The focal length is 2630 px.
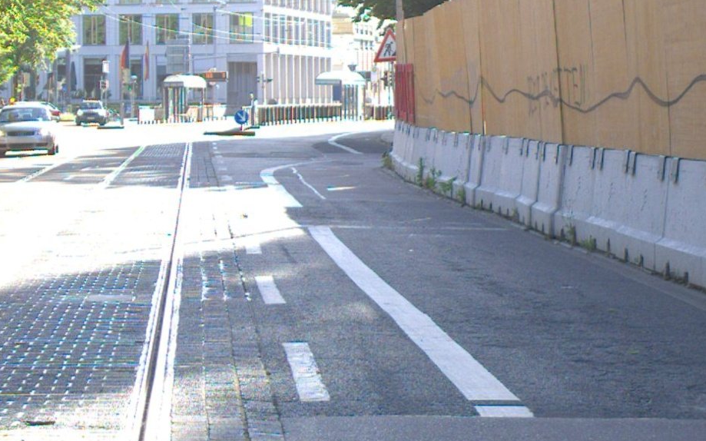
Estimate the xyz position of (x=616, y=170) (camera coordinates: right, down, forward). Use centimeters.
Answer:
(269, -51, 2709)

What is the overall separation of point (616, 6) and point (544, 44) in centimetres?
630

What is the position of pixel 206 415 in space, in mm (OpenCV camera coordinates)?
(-696, 914, 12468)

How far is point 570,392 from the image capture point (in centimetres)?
1356

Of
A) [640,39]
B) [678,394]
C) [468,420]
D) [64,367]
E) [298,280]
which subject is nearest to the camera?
[468,420]

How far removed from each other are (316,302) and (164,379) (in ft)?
17.1

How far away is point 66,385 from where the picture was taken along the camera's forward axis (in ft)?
44.9

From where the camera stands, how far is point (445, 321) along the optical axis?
17624mm

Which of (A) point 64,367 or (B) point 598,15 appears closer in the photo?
(A) point 64,367

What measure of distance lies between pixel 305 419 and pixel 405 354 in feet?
10.0

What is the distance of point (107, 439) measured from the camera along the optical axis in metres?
11.5

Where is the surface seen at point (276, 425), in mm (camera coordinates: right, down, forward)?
(-352, 939, 12190)

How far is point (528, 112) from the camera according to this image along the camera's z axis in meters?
35.1

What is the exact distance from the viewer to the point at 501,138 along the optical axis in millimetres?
38344

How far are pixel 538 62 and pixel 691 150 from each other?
10908 millimetres

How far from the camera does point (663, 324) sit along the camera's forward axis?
18.0 meters

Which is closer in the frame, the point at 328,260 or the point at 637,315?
the point at 637,315

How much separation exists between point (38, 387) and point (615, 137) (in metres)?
14.3

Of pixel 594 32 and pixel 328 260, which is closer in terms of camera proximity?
pixel 328 260

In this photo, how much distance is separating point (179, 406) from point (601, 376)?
254cm

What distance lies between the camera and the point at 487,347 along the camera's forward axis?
1586 cm

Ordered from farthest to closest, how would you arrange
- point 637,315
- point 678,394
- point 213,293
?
point 213,293 > point 637,315 > point 678,394

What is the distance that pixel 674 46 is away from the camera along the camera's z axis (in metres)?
23.3
